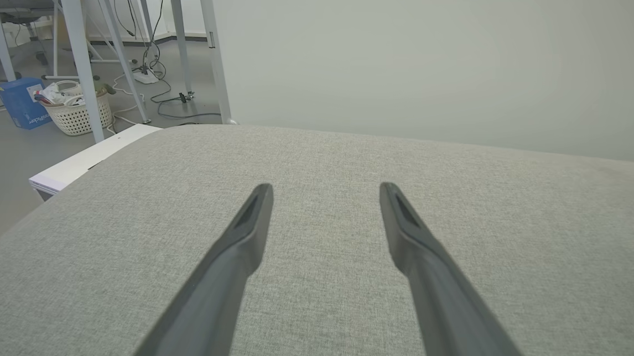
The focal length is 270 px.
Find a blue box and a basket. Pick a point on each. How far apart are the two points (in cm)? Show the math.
Blue box: at (29, 114), depth ≈ 114.3 cm
Basket: at (70, 116), depth ≈ 107.7 cm
Difference in the image plane ≈ 26.9 cm
Depth difference = 114.3 - 107.7 = 6.6 cm
Total distance = √(difference in the image plane² + depth difference²) = √(26.9² + 6.6²) = 27.7 cm
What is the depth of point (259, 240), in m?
0.084
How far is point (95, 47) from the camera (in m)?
2.353
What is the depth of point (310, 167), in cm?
32.2
